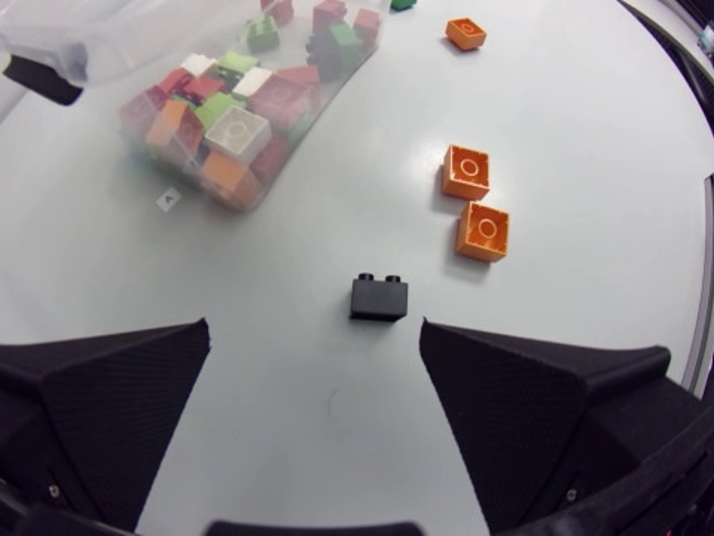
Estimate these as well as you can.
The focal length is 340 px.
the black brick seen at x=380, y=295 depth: 7 inches
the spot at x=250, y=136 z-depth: 6 inches
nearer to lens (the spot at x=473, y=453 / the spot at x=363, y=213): the spot at x=473, y=453
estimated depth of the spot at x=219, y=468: 7 inches
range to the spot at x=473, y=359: 3 inches
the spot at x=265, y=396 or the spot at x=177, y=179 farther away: the spot at x=177, y=179
